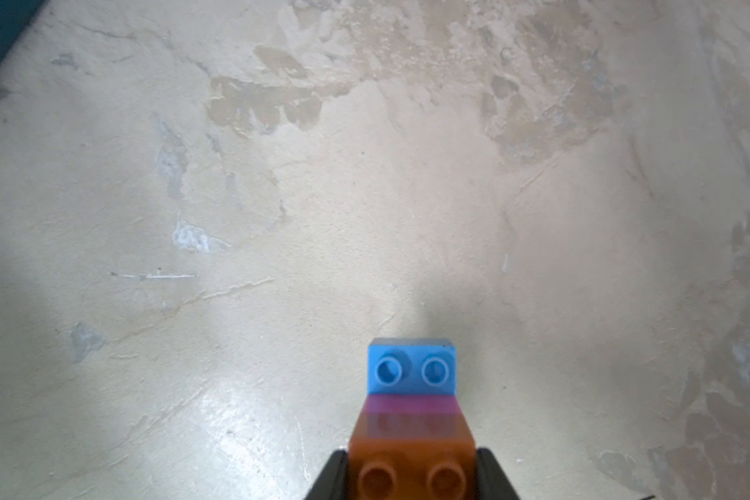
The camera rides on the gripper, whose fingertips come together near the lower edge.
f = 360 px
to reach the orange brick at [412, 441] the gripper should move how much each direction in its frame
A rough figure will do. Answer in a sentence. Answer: The hand-frame displacement from the fingertips to the orange brick at [412, 441] is 0 millimeters to the left, 16 millimeters up and 3 millimeters back.
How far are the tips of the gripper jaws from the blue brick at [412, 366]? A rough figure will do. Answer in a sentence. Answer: Measured at the fingertips, my distance to the blue brick at [412, 366] is 35 millimeters.
